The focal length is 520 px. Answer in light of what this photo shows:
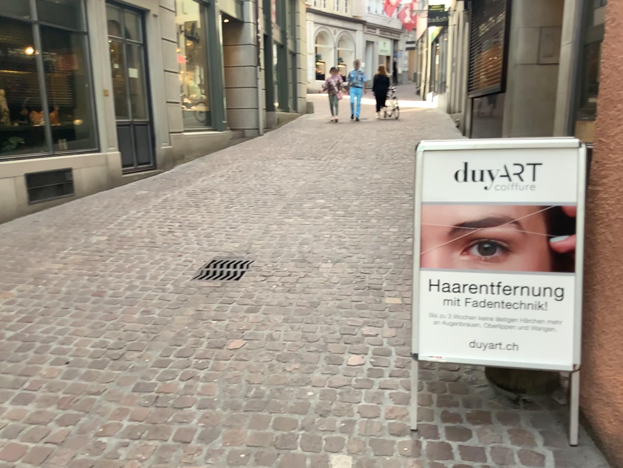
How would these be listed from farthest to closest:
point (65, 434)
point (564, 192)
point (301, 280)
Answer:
point (301, 280) > point (65, 434) > point (564, 192)

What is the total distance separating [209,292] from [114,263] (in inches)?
43.6

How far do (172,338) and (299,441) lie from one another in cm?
118

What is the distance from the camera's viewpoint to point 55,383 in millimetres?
2574

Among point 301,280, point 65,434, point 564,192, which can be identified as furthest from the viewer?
point 301,280

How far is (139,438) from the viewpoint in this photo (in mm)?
2158

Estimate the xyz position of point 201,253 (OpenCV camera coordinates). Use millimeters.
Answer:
(-895, 165, 4430)

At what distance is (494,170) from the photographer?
6.69 feet

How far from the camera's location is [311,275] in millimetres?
3834

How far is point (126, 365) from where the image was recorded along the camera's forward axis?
8.88ft

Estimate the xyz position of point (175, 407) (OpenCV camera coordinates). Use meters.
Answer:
(-0.60, 0.79, 2.35)

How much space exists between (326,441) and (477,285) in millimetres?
864

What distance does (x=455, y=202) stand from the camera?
81.5 inches

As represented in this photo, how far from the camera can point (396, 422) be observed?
2.16 m

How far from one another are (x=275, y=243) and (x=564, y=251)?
2.92 m

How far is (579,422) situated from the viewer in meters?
2.02

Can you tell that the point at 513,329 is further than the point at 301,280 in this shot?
No

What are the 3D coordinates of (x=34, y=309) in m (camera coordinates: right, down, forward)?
(-1.78, 0.49, 3.37)

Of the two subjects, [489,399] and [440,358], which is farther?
[489,399]

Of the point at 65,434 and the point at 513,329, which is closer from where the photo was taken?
the point at 513,329

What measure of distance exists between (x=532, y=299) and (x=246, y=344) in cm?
154

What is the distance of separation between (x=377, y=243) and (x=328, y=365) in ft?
6.57

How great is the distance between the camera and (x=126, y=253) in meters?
4.47
